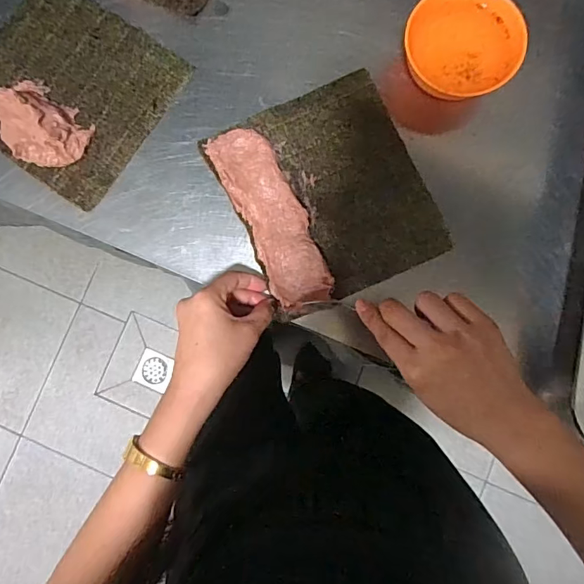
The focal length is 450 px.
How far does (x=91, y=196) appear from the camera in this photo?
1.432ft

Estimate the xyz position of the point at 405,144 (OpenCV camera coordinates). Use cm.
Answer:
(10.9, -14.8, 45.6)

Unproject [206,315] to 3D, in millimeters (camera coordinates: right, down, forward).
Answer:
(-73, 19, 373)

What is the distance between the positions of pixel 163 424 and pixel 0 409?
1145mm

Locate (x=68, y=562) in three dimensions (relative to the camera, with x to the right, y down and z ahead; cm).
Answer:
(-15.4, 18.3, 30.4)

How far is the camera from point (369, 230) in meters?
0.45

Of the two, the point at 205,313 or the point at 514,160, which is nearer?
the point at 205,313

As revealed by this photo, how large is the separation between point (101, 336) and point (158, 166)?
916 millimetres

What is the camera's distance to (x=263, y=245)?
43.5cm

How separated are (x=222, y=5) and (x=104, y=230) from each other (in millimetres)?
263

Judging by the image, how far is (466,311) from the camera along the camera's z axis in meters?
0.34

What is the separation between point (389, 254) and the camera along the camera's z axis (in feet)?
1.49

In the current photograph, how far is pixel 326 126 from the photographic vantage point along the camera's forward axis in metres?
0.45

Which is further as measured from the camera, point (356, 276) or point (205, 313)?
point (356, 276)

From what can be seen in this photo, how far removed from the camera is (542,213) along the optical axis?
1.525ft

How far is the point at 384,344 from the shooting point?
359 mm

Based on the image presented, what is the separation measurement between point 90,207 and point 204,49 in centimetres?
20.0

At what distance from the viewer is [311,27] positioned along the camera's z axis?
46.2 centimetres

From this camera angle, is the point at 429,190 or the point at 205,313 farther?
the point at 429,190

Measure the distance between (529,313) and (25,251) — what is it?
1261 millimetres

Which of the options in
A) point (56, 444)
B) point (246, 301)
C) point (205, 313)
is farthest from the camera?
point (56, 444)

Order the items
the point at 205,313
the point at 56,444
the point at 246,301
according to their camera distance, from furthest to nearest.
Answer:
the point at 56,444 → the point at 246,301 → the point at 205,313

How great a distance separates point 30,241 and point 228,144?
1041 millimetres
